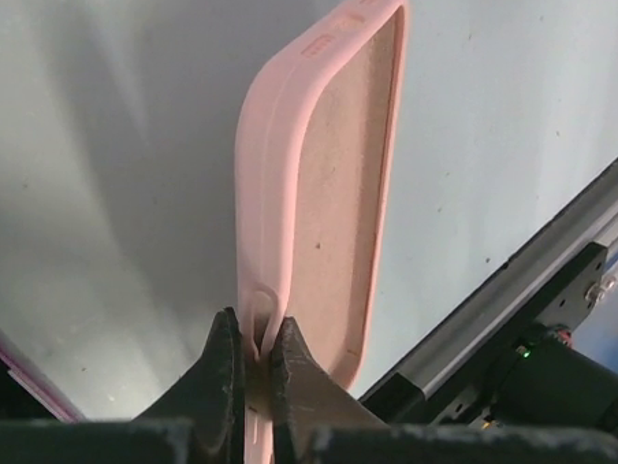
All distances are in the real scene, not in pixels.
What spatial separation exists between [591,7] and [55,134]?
0.228 m

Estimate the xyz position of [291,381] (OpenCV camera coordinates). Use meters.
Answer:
(-0.003, 0.028, 0.097)

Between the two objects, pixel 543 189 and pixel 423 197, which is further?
pixel 543 189

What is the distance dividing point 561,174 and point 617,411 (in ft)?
0.416

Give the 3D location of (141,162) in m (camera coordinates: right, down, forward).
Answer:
(-0.041, -0.017, 0.128)

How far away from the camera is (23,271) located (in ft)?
0.388

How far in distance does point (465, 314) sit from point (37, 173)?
0.811 ft

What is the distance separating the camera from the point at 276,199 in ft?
0.320

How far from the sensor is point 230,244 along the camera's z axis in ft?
0.517

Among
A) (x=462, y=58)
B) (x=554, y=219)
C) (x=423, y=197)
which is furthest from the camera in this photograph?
(x=554, y=219)

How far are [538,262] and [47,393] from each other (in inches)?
11.44

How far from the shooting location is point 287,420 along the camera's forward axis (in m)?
0.079

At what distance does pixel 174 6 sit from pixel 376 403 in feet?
0.713

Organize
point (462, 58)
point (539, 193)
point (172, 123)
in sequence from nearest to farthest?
point (172, 123)
point (462, 58)
point (539, 193)

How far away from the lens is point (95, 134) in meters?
0.118

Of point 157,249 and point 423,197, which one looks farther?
point 423,197

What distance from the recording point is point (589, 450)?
3.4 cm

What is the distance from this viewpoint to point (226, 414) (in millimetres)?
81

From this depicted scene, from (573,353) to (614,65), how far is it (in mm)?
158

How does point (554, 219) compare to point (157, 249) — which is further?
point (554, 219)

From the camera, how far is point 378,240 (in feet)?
0.602

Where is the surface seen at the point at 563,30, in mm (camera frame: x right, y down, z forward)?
(105, -83, 233)

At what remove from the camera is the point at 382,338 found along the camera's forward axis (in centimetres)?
24.2
